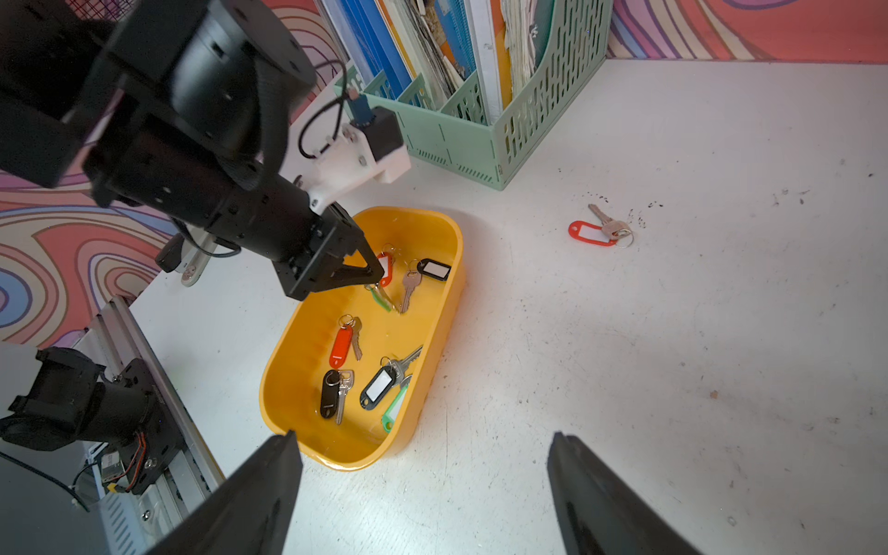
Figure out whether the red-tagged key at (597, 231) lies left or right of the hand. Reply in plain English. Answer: Right, no doubt.
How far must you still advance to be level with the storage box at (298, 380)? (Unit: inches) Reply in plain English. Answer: Still 7.9 in.
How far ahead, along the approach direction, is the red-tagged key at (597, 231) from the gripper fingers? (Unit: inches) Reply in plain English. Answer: Close to 10.3 in.
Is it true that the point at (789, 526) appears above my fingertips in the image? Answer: No.
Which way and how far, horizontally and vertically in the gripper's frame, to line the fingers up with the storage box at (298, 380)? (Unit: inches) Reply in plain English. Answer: The alignment correction needed for the storage box at (298, 380) in the gripper's frame is 5.9 in to the left and 6.5 in down.
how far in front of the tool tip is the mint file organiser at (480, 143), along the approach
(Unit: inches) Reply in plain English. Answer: 12.9 in forward.
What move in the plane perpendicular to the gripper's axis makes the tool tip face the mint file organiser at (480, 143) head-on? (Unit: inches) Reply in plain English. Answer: Jog 2.2 in to the right and 2.2 in up.
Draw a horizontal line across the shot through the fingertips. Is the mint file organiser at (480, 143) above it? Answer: Yes.
